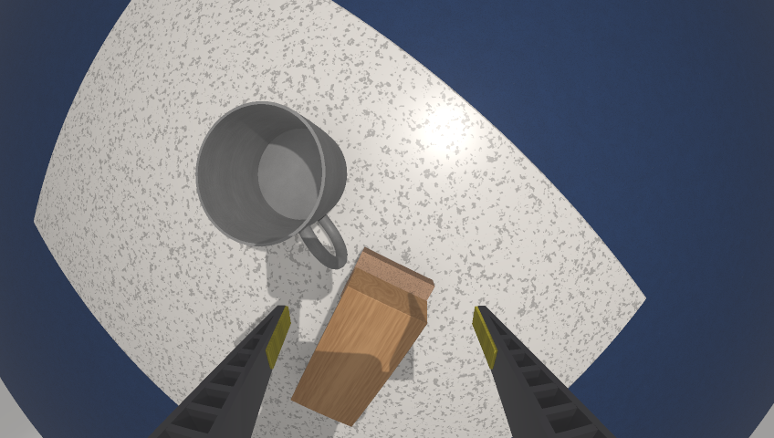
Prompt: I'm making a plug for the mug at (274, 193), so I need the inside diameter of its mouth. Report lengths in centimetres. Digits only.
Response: 9

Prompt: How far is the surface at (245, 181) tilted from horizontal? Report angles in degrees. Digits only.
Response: 88

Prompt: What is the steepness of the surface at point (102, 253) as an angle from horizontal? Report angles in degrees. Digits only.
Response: 0

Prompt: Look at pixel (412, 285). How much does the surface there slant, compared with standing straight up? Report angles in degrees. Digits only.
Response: 90

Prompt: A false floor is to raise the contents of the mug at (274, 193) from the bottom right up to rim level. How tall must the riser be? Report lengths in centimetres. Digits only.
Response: 10

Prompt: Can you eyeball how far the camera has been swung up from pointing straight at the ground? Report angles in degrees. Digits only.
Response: 8

